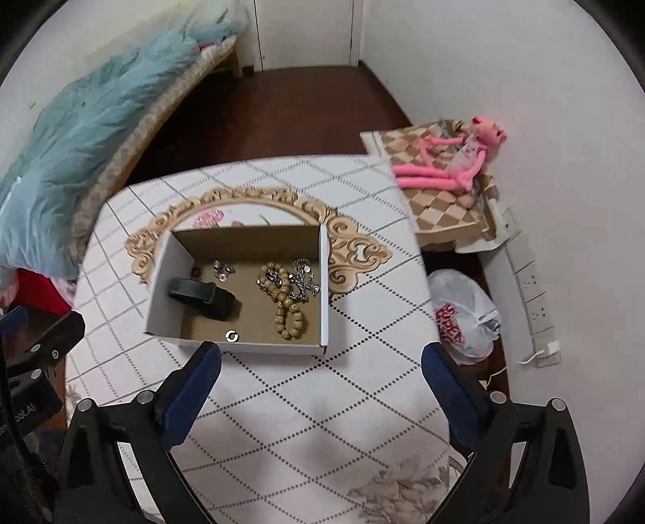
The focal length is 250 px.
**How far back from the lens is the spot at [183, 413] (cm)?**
Depth: 6.9 cm.

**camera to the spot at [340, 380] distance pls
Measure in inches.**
Its depth is about 9.7 in.

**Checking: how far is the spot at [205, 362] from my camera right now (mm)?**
The camera is 93 mm from the spot at [205, 362].

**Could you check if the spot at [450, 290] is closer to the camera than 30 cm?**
Nope.

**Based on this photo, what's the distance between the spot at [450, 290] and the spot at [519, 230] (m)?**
About 0.266 m, straight-line.

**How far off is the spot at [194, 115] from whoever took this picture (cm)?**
Around 128.1 cm.

